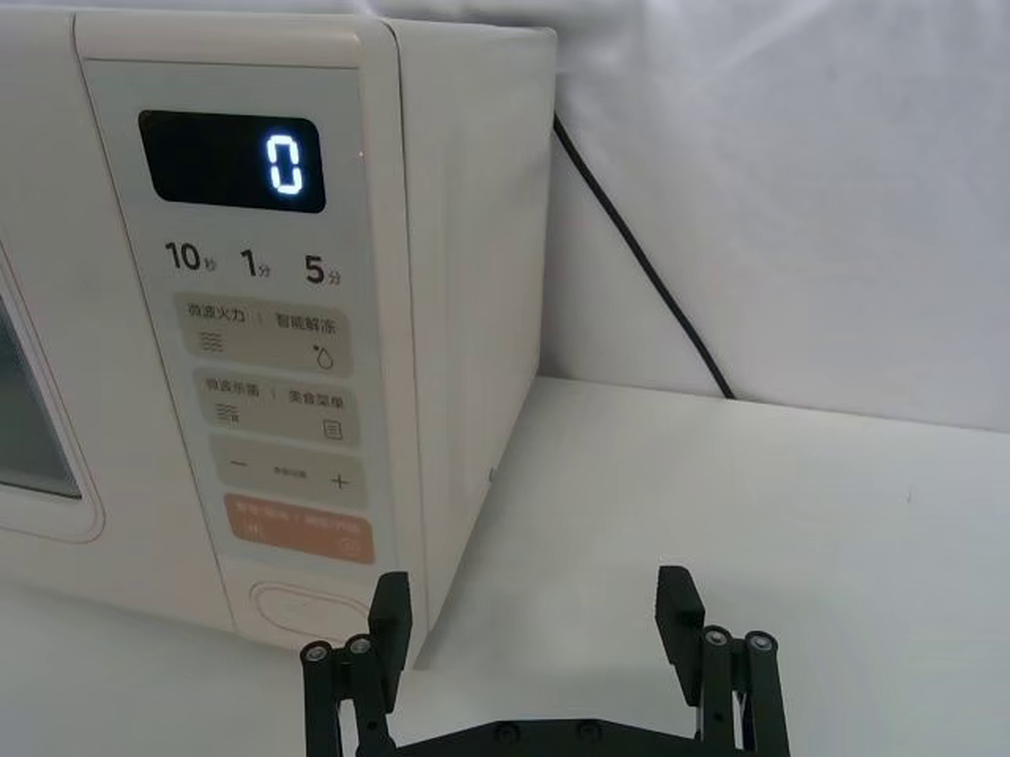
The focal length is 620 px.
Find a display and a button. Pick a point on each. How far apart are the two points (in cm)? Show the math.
Display: at (209, 158), depth ~ 16.6 cm
Button: at (261, 331), depth ~ 19.0 cm
Difference across the image ~ 4.5 cm
Depth difference = 19.0 - 16.6 = 2.4 cm
Total distance = sqrt(difference across the image**2 + depth difference**2) = sqrt(4.5**2 + 2.4**2) = 5.1 cm
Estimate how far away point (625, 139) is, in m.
0.419
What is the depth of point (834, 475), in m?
0.415
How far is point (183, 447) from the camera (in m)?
0.223
